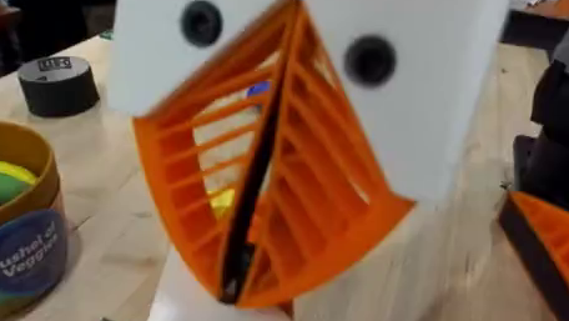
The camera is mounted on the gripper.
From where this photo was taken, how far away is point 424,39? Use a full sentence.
Point 424,39 lies at roughly 4.3 inches from the camera.

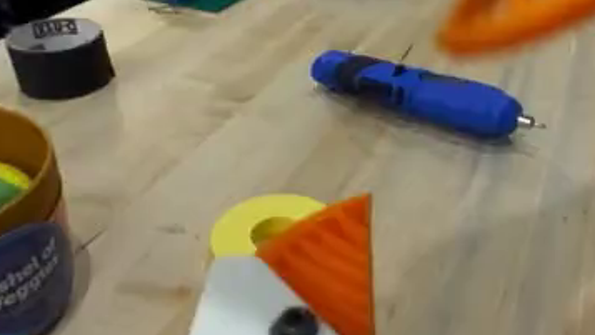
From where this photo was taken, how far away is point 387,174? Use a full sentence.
Point 387,174 lies at roughly 19.3 inches from the camera.

